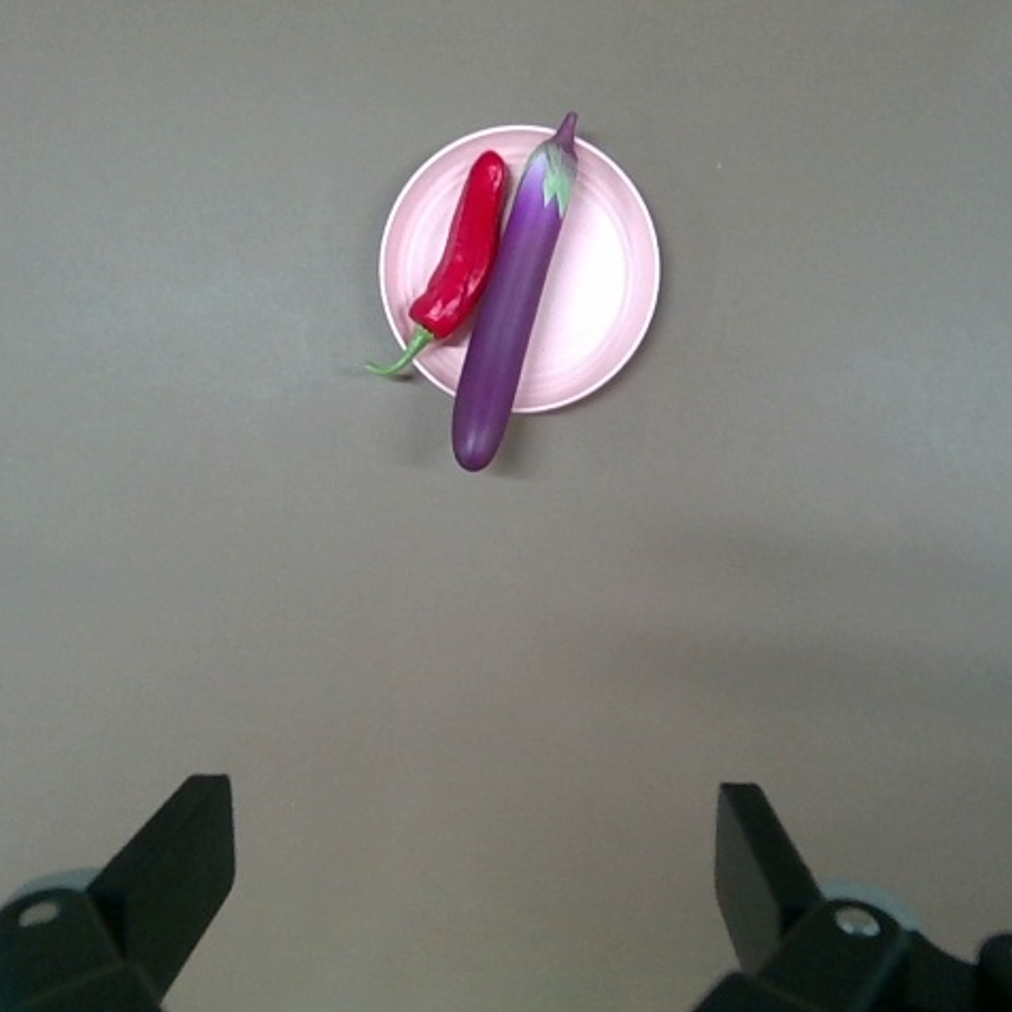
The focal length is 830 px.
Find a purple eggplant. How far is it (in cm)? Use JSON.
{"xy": [509, 307], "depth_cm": 55.2}
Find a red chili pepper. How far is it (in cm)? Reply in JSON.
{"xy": [458, 285], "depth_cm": 56.4}
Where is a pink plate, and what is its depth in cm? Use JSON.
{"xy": [598, 302], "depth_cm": 59.8}
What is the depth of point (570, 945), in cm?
67.3
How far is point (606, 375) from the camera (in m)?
0.590
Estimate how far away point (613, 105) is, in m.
0.588
